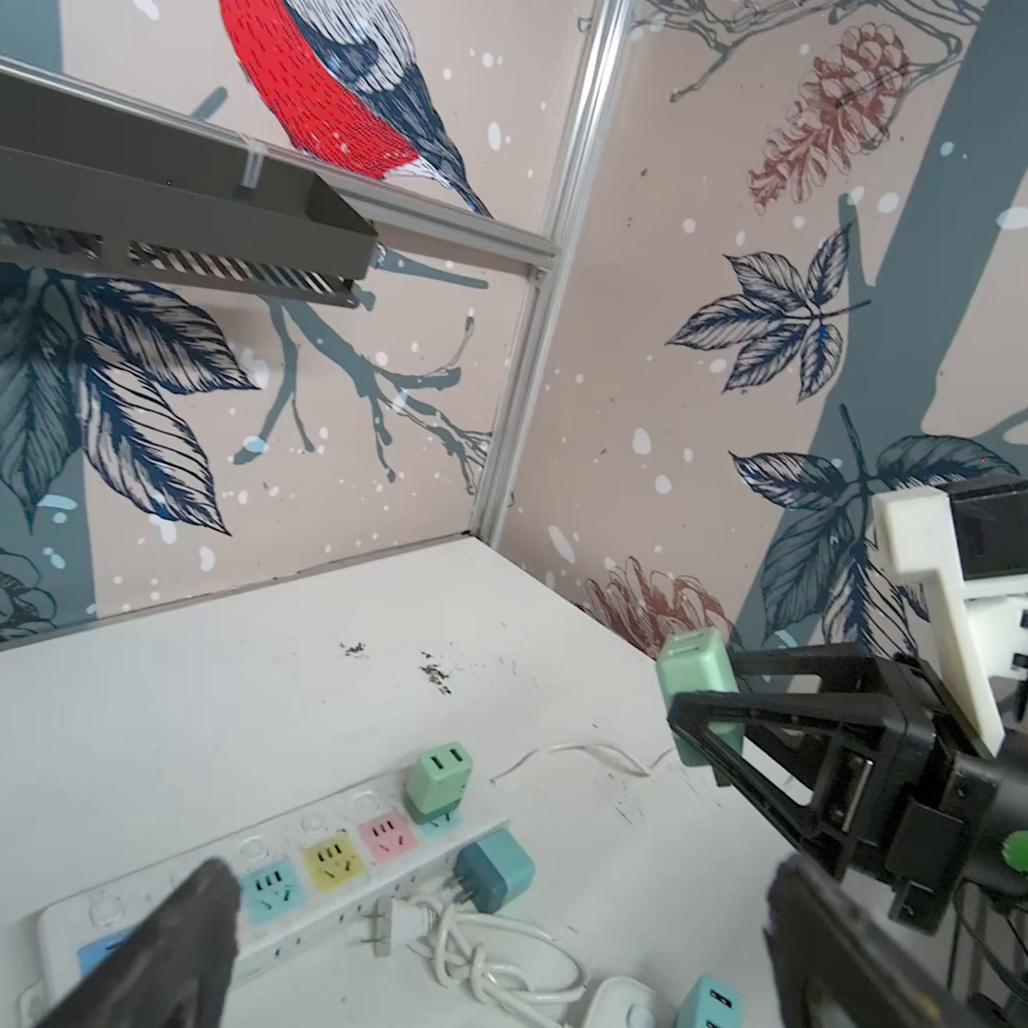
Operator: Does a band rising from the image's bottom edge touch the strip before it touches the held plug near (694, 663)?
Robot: Yes
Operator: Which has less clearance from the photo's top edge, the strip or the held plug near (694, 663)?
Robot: The held plug
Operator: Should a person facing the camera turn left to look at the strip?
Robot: No
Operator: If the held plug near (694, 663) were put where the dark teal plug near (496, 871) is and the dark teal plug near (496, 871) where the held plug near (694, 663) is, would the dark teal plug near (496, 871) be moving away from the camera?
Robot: No
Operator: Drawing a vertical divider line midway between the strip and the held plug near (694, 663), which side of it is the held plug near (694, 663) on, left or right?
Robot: Right
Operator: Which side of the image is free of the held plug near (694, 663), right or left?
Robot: Left
